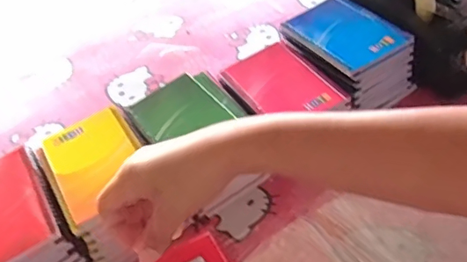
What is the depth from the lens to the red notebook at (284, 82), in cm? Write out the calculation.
Edges: (220, 73), (347, 107)
True size across the line of sight ≈ 14.2 cm
Apparent size = √((347 − 220)² + (107 − 73)²) = 131 px
Focal length ≈ 510 px
Distance = focal length × true size ÷ apparent size = 510 × 14.2 ÷ 131 = 55.3 cm
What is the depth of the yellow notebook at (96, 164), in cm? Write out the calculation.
Edges: (57, 185), (140, 143)
True size across the line of sight ≈ 9.0 cm
Apparent size = √((140 − 57)² + (185 − 143)²) = 93 px
Distance = focal length × true size ÷ apparent size = 510 × 9.0 ÷ 93 = 49.4 cm
